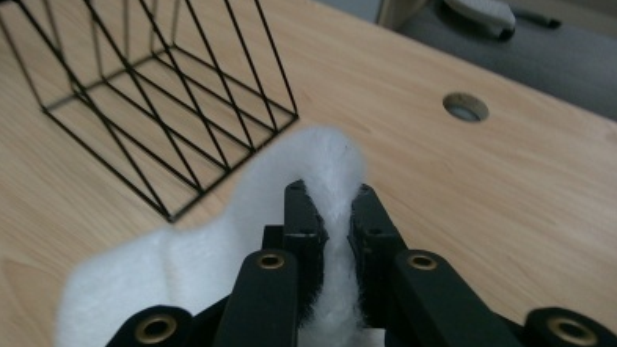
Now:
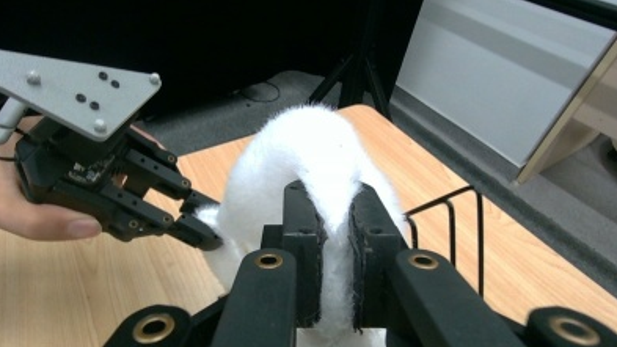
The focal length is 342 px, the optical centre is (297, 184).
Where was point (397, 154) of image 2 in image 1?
out of view
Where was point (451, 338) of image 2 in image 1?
on the gripper
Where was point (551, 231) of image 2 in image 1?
hidden
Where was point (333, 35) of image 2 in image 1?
out of view
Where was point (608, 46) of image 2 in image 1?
out of view
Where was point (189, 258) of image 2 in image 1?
out of view
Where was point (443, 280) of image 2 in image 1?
on the gripper
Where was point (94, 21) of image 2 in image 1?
out of view
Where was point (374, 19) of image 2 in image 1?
out of view
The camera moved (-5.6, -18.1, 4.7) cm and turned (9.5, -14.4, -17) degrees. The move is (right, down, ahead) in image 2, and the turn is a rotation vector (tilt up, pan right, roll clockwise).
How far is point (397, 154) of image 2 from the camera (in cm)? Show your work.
Match in image 1: out of view, so can't triangulate
Depth by eye ≈ 52.0 cm
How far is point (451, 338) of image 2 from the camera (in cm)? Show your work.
Match in image 1: it moves with the camera, so can't triangulate
Depth by eye ≈ 5.0 cm
